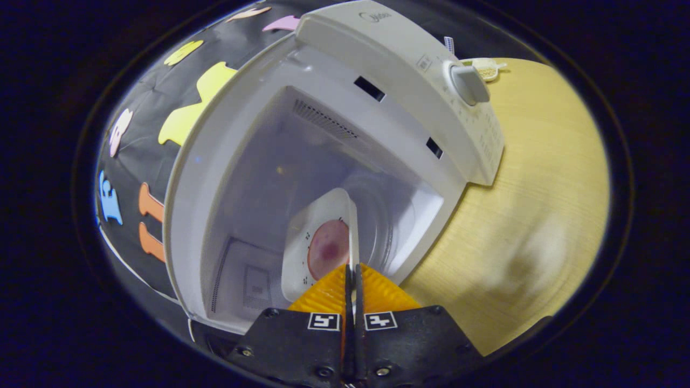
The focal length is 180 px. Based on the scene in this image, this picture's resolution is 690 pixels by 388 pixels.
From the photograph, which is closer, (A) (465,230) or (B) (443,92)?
(B) (443,92)

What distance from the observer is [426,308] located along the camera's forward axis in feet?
0.20

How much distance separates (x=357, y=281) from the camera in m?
0.11

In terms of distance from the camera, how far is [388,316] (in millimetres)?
60

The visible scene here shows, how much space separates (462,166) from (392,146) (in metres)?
0.09

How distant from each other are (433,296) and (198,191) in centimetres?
26.5

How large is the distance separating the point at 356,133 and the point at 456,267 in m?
0.21

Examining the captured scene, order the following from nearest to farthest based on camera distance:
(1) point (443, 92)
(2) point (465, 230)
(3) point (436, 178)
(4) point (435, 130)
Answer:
(1) point (443, 92) < (4) point (435, 130) < (3) point (436, 178) < (2) point (465, 230)

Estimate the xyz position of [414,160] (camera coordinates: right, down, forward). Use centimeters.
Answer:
(5.7, -3.6, 13.4)

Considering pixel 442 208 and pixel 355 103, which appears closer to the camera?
pixel 355 103

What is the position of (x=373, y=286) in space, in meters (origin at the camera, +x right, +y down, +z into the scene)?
(0.018, 0.066, 0.099)

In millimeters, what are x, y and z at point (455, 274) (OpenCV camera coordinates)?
(138, 108, 166)

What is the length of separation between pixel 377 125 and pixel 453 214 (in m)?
0.17

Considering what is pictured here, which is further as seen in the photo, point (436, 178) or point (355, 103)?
point (436, 178)

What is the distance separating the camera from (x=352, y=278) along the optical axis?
116 mm

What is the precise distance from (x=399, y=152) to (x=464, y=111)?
67mm

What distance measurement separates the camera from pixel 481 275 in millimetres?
138

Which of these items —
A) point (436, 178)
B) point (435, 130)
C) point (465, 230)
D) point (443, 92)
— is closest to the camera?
point (443, 92)

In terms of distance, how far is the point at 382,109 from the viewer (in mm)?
105

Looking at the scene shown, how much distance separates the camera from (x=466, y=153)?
0.13 m

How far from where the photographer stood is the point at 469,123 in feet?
0.32

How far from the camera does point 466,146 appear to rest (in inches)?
4.65

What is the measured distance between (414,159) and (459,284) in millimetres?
178
